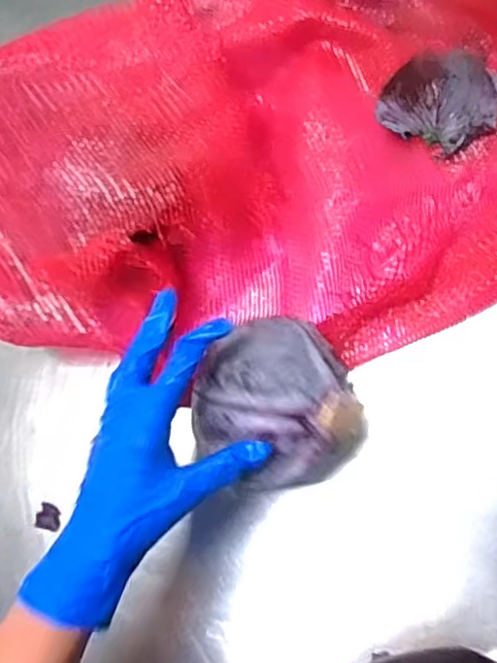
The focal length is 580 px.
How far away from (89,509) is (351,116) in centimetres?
38.4

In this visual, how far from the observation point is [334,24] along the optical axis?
52.0cm

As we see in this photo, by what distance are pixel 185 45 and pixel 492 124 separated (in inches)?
12.51

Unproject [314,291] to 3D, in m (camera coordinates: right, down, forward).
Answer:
(0.064, -0.043, 0.527)

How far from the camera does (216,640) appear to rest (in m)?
0.542

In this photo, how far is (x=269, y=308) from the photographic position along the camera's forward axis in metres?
0.572

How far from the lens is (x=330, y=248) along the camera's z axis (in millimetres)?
514

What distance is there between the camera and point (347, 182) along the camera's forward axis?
513 mm

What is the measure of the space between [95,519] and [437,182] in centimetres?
37.9

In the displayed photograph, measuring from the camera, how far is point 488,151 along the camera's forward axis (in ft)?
1.679

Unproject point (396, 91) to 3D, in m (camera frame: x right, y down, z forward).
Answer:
(0.151, -0.248, 0.534)

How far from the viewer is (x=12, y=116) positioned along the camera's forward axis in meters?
0.547

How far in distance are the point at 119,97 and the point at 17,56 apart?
0.124 meters

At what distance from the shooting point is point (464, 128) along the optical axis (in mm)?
520

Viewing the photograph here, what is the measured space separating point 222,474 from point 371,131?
13.00 inches

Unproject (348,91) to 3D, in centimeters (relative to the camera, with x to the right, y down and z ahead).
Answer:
(10.3, -24.9, 54.5)

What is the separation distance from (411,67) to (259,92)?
0.546 ft

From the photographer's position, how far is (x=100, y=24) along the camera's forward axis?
1.906 ft
